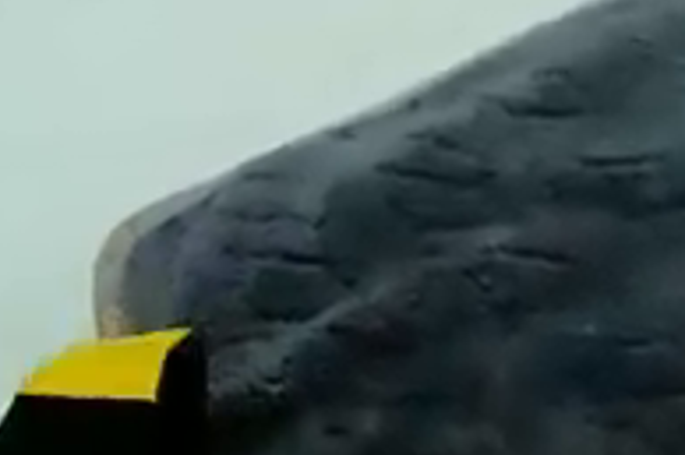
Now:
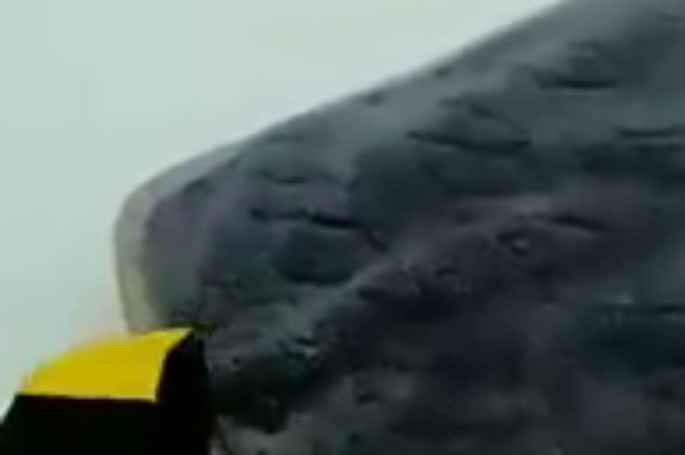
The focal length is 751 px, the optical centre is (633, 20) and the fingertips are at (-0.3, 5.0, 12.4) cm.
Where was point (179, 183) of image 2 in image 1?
[155, 222]
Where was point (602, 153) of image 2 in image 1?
[569, 182]
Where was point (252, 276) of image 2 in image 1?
[225, 314]
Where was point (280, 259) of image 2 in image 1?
[252, 296]
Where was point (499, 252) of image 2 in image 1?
[464, 286]
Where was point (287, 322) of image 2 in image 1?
[257, 360]
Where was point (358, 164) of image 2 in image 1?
[327, 200]
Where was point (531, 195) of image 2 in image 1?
[497, 226]
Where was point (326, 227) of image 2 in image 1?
[296, 264]
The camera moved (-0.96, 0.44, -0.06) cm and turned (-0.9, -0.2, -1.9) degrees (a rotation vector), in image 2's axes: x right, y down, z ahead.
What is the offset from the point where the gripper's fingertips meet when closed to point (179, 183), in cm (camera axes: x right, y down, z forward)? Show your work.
Match in image 1: (155, 222)
Lens distortion: too large to triangulate
Depth by eye: about 18.4 cm
Right of the camera: about -13.1 cm
Down from the camera: about 4.7 cm
From the fingertips = (right, down, depth) - fingertips = (-13.1, 4.7, 18.4) - (-0.3, 5.0, 12.4) = (-12.8, -0.3, 6.0) cm
Would closing now pinch that exact spot? no
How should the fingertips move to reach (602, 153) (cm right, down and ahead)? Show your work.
Match in image 1: (569, 182)
Lens distortion: small
With the camera's turn undone = (569, 182) rotated by (0.9, 0.2, 1.9) degrees = (567, 167)
Parallax in x = 567 - 602 = -35 px
Pixels from centre = 567 - 633 = -66 px
Depth = (focal length * move right - pixels from centre * move ahead) / parallax = (751 * (-0.96) - (-66) * (-0.06)) / (-35) = (-720.96 - 3.96) / (-35) = -724.92 / (-35) = 20.7 cm
Right of the camera = (x - centre x) * depth / focal length = (602 - 633) * 20.7 / 751 = -0.9 cm
Down from the camera = (y - centre y) * depth / focal length = (153 - 20) * 20.7 / 751 = 3.7 cm
From the fingertips = (right, down, depth) - fingertips = (-0.9, 3.7, 20.7) - (-0.3, 5.0, 12.4) = (-0.6, -1.3, 8.3) cm
Would closing now pinch that exact spot? no
